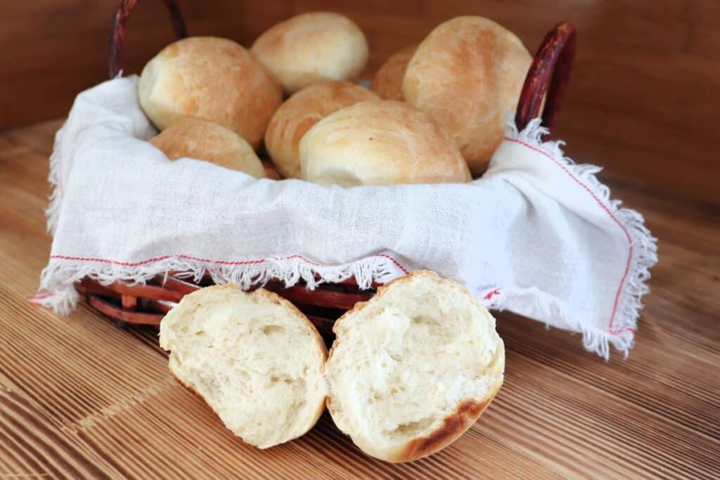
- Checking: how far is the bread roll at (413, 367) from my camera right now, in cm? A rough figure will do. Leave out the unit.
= 53
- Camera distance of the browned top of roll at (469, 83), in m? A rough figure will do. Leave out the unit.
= 0.67
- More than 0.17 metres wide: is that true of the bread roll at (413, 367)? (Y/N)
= N.
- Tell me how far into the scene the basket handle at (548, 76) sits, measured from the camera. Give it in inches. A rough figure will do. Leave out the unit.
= 24
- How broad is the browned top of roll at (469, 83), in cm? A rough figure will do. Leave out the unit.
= 8
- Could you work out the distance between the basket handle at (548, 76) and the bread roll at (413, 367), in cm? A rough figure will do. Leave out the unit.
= 19
